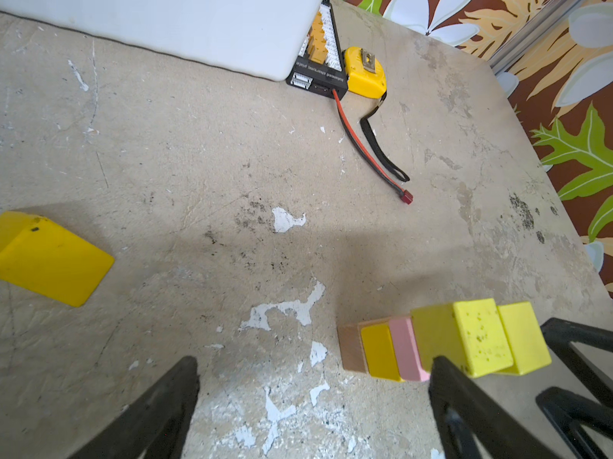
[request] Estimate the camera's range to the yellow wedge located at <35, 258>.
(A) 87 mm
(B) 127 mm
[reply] (B)
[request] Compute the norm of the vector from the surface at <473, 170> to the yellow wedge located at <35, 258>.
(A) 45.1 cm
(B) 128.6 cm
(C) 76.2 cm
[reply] (A)
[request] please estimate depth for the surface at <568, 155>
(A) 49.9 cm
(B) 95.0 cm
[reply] (A)
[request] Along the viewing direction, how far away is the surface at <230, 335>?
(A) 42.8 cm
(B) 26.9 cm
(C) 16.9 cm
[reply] (C)
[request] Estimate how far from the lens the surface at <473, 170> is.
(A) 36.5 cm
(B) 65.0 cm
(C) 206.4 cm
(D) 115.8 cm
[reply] (A)
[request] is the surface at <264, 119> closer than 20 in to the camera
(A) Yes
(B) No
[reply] (A)
